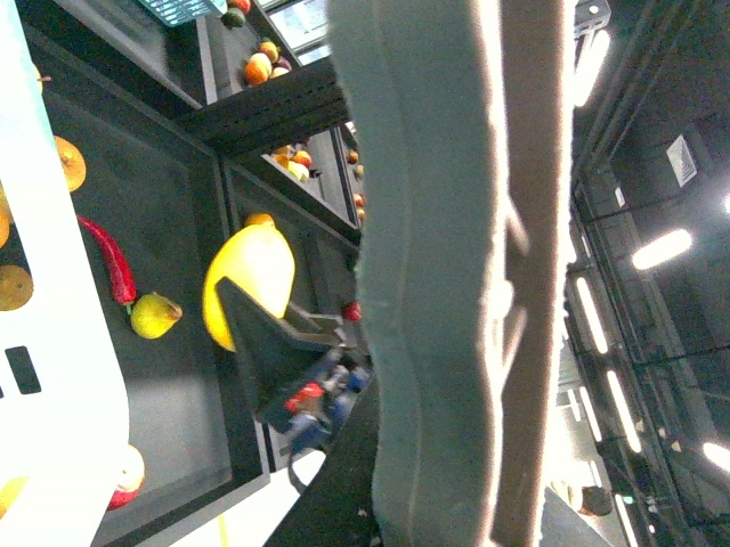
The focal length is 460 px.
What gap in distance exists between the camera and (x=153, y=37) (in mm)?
1063

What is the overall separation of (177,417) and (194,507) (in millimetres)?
148

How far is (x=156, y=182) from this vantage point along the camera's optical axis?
907mm

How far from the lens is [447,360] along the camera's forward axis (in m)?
0.071

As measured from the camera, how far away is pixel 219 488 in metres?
0.808

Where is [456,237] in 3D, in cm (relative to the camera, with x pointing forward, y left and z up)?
(6.6, -1.3, 0.6)

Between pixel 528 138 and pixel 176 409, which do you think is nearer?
pixel 528 138

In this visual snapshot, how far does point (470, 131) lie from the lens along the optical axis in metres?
0.062

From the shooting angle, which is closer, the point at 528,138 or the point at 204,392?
the point at 528,138

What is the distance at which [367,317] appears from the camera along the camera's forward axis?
0.077 m

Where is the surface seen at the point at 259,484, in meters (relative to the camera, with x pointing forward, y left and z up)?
(0.848, 0.197, -0.388)

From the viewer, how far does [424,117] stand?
6.2 cm

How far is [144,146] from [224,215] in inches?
8.16

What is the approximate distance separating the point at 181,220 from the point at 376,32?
97.1cm

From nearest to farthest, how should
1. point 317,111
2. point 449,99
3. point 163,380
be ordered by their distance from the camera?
point 449,99 → point 163,380 → point 317,111

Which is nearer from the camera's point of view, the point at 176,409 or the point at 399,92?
the point at 399,92

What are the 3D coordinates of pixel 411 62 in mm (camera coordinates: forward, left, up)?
(61, -6, 29)

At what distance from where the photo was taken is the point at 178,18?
1106mm

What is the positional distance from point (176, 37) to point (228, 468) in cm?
105.1

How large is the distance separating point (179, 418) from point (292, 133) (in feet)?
2.257

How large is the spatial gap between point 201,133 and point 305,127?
0.779 ft

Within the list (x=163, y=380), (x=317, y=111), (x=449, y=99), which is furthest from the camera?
(x=317, y=111)

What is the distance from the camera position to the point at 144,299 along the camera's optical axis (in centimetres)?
73.0
